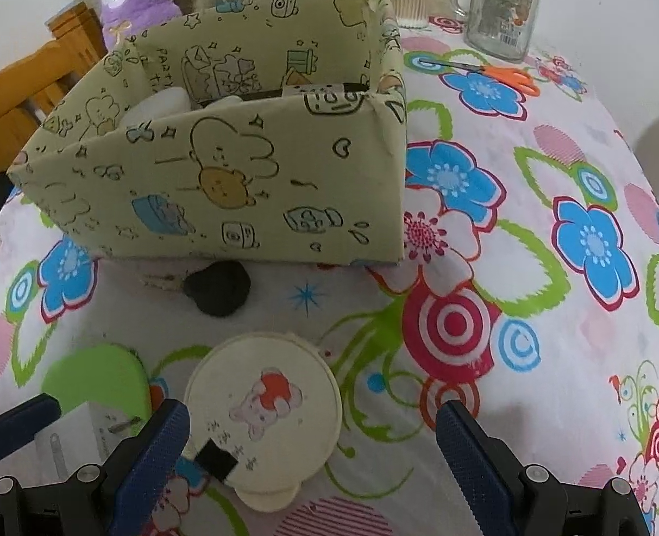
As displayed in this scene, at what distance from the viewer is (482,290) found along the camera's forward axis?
0.527 feet

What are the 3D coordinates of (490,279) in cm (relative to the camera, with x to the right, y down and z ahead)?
(8.5, 0.4, 16.4)

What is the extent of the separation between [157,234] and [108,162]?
0.175 ft

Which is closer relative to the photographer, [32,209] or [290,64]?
[290,64]

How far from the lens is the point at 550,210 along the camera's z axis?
185 millimetres

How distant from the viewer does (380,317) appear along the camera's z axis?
0.519 ft

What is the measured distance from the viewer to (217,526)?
11.3cm

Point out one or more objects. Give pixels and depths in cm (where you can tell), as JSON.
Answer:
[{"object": "glass jar", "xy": [504, 6]}, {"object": "round cream lid", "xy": [265, 408], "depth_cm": 13.3}]

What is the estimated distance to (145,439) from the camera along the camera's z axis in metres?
0.075

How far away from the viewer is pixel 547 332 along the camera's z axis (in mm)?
147

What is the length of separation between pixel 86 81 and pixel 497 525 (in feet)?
0.952

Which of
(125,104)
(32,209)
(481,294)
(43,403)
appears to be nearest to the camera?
(43,403)

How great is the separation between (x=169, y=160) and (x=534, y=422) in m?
0.192

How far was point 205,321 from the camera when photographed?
0.537ft

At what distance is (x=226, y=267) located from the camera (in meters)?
0.171

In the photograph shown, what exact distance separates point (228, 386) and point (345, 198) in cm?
9.5

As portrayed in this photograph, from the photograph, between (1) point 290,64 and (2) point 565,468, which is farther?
(1) point 290,64

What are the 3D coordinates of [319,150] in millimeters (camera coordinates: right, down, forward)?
(-3, -37, 100)
